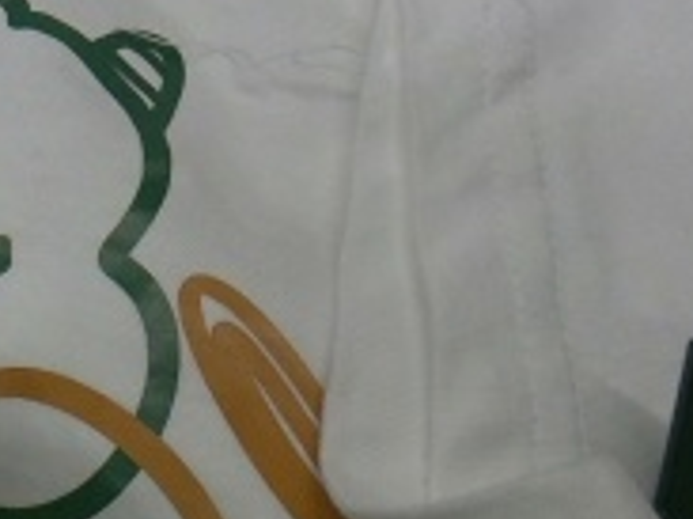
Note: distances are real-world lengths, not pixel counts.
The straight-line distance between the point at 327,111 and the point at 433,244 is 34 mm.
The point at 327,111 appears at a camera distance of 133 mm.
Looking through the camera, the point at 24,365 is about 101 mm away.
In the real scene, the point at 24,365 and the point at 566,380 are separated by 68 mm, point to point.
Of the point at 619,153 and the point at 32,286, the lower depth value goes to the point at 32,286.
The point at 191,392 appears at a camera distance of 102 mm.
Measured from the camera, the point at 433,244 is 112 mm away.
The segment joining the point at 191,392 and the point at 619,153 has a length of 73 mm.
